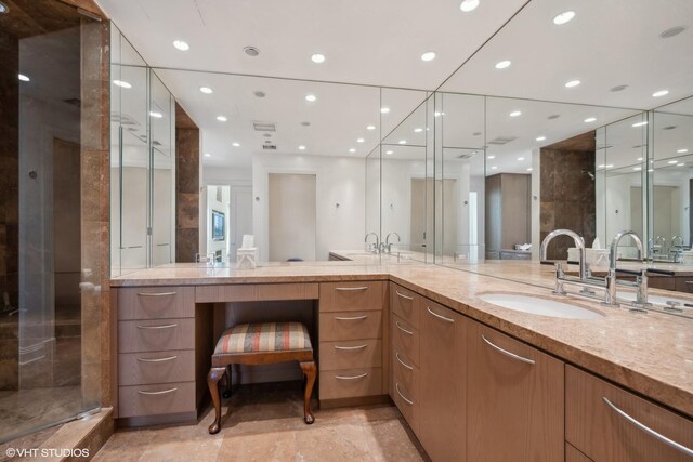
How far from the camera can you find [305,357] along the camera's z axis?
1.83 metres

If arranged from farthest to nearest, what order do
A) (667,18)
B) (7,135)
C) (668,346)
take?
(7,135) → (667,18) → (668,346)

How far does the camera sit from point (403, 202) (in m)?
3.17

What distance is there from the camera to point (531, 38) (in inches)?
66.1

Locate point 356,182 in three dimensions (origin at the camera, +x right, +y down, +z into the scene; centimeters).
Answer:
(13, -59, 351)

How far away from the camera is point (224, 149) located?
2549 millimetres

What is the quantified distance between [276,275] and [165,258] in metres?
1.22

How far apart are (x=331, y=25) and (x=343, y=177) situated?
1788 mm

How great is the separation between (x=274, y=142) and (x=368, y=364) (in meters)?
2.22

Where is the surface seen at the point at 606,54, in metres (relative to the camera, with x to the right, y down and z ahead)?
(1.18, -0.80, 1.30)

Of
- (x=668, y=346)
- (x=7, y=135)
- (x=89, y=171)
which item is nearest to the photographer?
(x=668, y=346)

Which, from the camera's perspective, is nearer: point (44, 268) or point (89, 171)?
point (89, 171)

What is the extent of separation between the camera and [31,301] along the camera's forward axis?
2258 mm

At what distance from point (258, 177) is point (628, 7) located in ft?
8.21

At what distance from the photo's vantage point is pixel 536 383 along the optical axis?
32.0 inches

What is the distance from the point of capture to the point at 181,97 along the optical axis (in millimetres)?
2582

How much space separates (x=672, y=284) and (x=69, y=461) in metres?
2.75

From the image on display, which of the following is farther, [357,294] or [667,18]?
[357,294]

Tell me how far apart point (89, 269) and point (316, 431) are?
171 cm

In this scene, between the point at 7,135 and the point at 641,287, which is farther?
the point at 7,135

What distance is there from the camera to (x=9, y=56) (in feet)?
6.72

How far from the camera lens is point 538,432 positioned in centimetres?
80

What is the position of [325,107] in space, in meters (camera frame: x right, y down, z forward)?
(-0.20, -1.19, 2.78)
